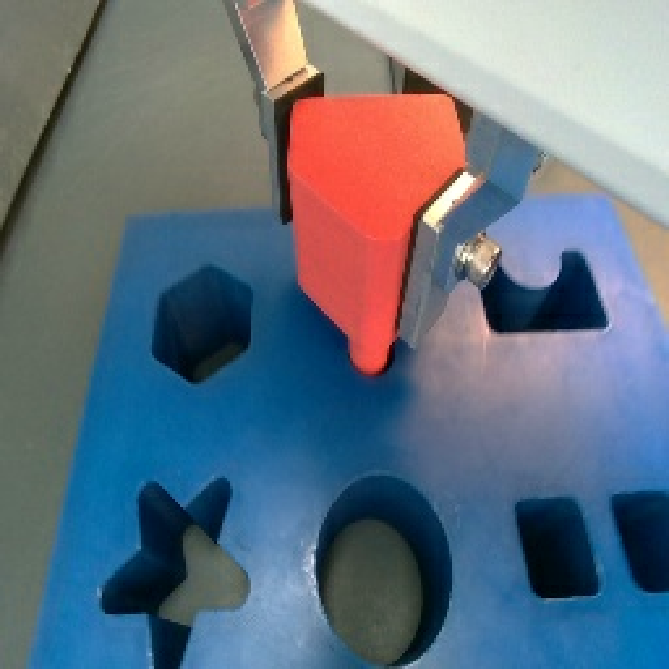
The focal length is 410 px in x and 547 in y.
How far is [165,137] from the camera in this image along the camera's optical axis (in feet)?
0.957

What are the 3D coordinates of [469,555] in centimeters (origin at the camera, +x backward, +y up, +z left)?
(-13.0, -5.2, -4.5)

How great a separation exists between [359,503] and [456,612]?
46mm

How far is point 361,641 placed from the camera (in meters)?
0.160

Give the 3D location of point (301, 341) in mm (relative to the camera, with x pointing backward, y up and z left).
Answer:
(-161, -1, 10)

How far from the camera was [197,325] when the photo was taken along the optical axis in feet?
0.632

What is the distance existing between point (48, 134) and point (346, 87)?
0.730ft

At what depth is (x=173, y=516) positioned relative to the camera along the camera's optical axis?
0.164 meters

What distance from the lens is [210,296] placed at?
0.615 ft

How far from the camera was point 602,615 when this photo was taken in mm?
122

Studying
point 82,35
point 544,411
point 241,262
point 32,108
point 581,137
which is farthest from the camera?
point 82,35

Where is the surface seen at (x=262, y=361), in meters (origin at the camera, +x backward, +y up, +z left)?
(-0.158, -0.007, 0.025)

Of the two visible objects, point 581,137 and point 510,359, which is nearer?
point 581,137

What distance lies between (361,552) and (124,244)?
0.476 ft

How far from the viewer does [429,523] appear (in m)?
0.143

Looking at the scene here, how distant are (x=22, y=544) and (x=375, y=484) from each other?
0.523ft

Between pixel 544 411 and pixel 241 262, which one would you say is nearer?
pixel 544 411

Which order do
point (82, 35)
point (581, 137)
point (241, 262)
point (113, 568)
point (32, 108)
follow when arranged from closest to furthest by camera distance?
1. point (581, 137)
2. point (113, 568)
3. point (241, 262)
4. point (32, 108)
5. point (82, 35)

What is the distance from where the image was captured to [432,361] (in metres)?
0.158

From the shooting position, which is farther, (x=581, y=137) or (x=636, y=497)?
(x=636, y=497)

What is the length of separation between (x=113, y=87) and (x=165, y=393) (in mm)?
258

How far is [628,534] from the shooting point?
0.151m
